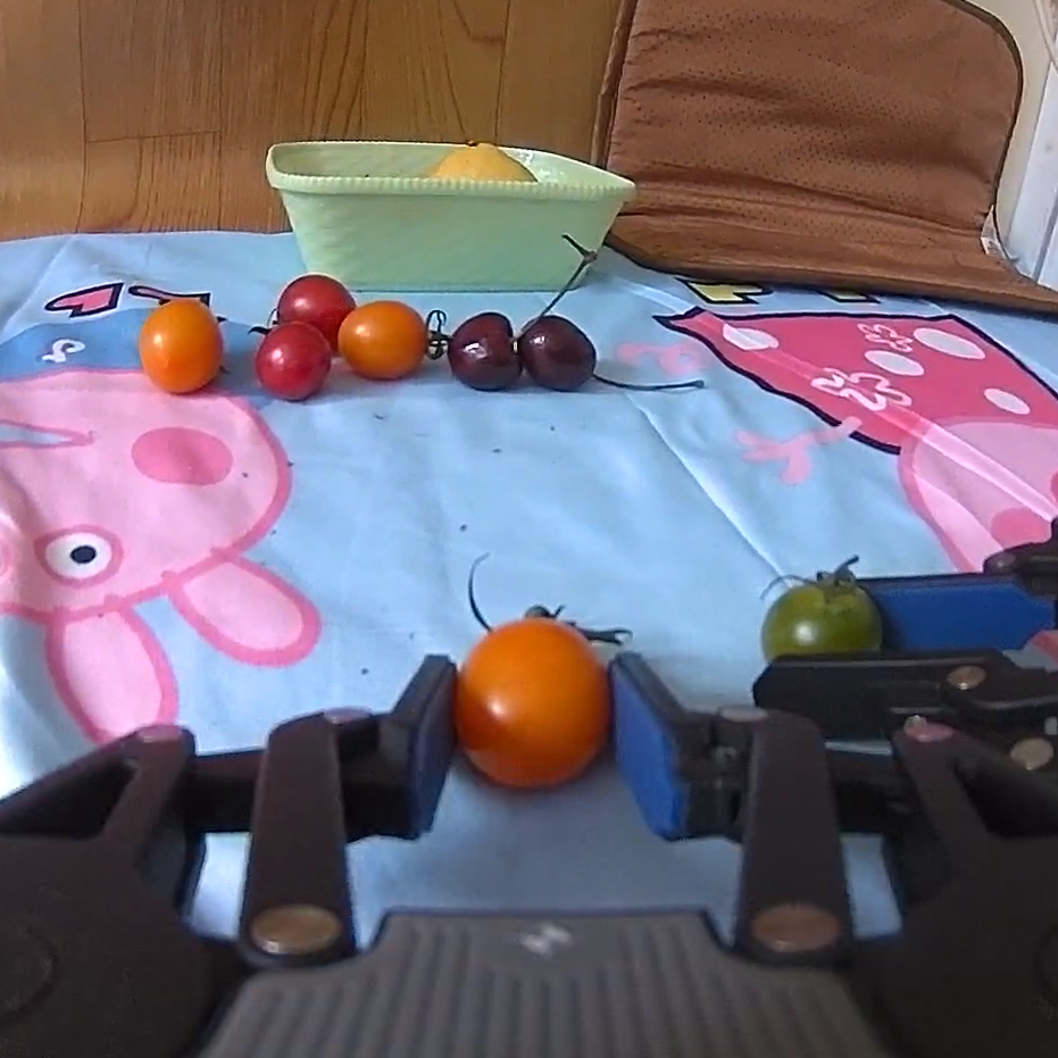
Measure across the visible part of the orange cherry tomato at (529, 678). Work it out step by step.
Actual size ≈ 3.0 cm
Edge pixels: (526, 617), (536, 786)
Size in pixels = sqrt((536 - 526)^2 + (786 - 617)^2) = 169 px
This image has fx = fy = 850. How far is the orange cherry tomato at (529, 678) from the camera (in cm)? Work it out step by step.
Depth = focal length * actual size / size in pixels = 850 * 3.0 / 169 = 15.1 cm
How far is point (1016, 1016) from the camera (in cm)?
4.4
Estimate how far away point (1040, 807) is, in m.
0.073
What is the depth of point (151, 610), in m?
0.175
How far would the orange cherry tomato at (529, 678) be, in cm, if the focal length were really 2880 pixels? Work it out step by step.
Depth = focal length * actual size / size in pixels = 2880 * 3.0 / 169 = 51.1 cm
